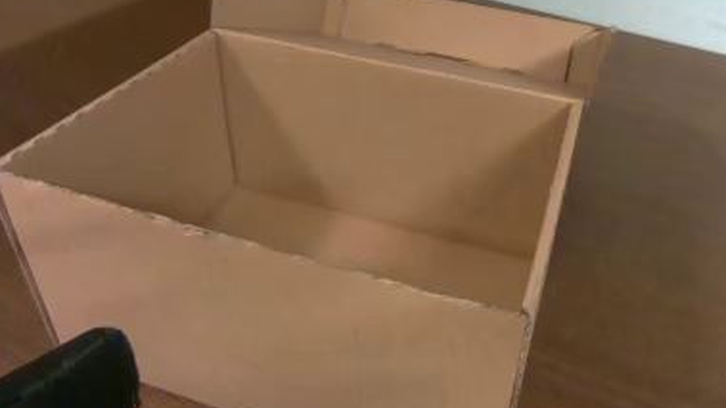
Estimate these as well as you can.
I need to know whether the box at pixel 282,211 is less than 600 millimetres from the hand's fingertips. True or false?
true
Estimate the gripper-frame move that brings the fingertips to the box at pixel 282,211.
left by 92 millimetres, down by 122 millimetres, forward by 230 millimetres
